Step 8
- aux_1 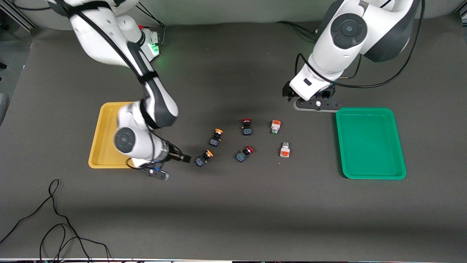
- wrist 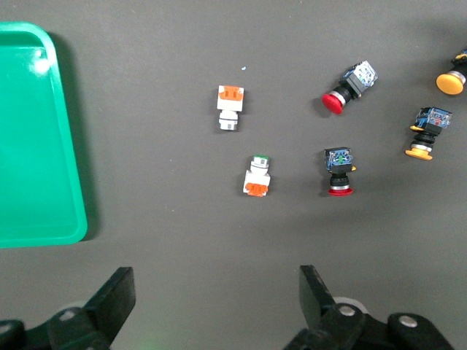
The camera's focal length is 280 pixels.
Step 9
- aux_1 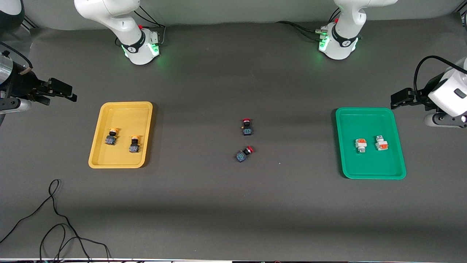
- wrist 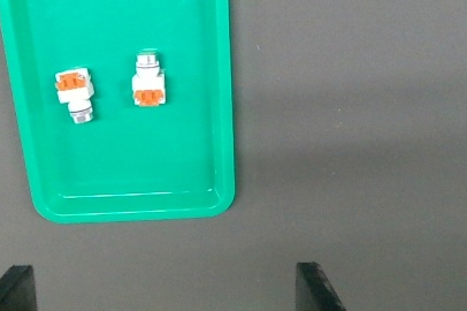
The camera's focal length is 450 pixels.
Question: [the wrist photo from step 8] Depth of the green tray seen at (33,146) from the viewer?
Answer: Approx. 17.6 in

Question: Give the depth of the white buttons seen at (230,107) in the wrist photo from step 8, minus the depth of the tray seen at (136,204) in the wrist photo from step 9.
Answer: -7.1 in

